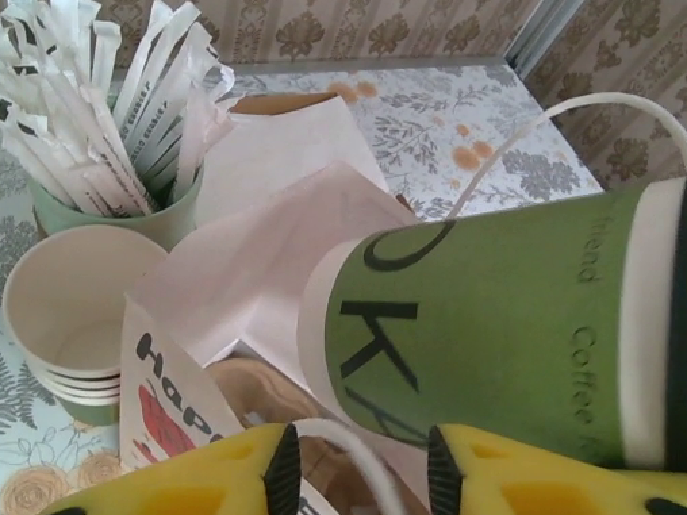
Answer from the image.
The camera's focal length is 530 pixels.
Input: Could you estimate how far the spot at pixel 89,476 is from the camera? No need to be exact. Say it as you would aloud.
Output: thirty-seven centimetres
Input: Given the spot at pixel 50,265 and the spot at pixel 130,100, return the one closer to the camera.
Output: the spot at pixel 50,265
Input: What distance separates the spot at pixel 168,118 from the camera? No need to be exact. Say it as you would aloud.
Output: thirty-five centimetres
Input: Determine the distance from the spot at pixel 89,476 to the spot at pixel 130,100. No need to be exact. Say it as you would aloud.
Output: twenty-six centimetres
